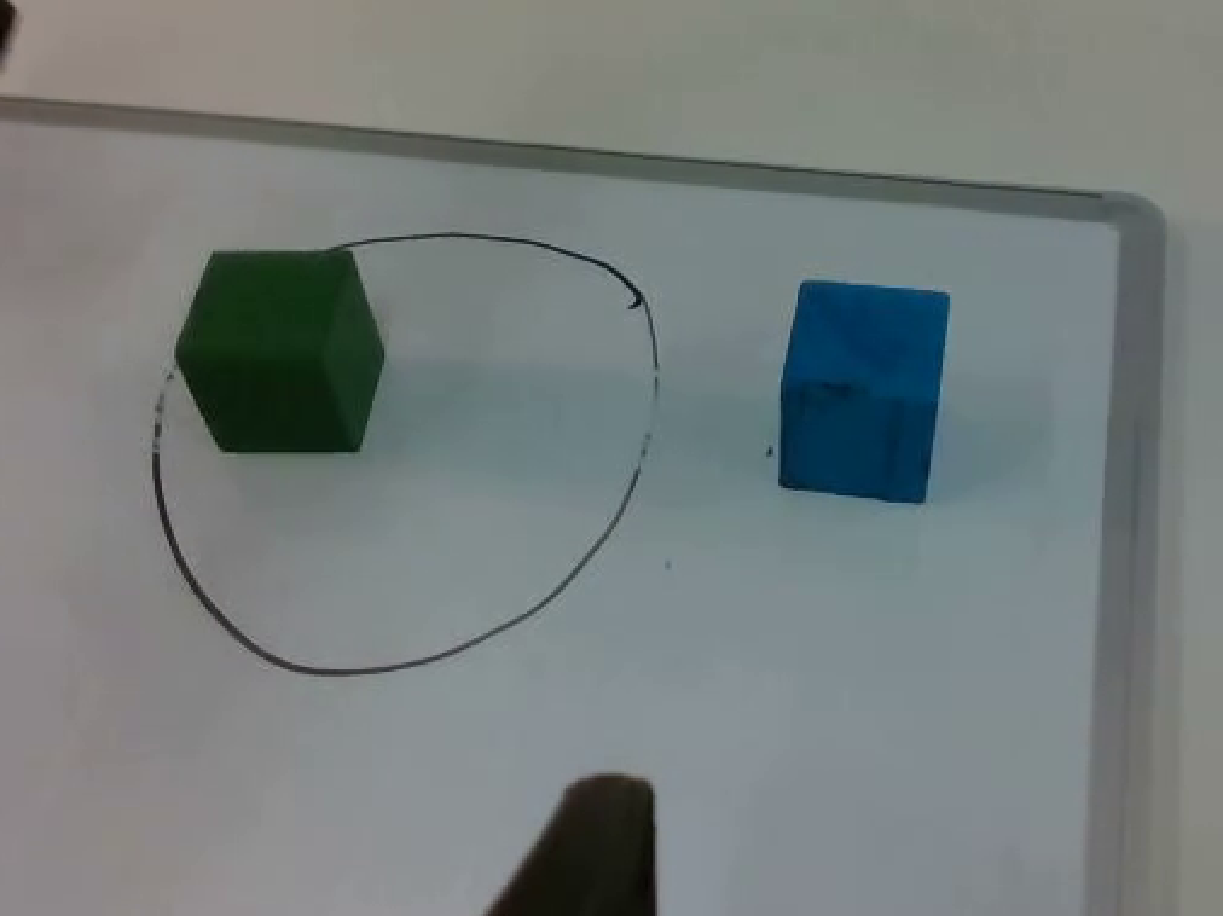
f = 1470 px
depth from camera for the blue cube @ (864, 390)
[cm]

44.0 cm

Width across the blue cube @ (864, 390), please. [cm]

4.8 cm

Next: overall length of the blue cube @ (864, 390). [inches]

2.7 in

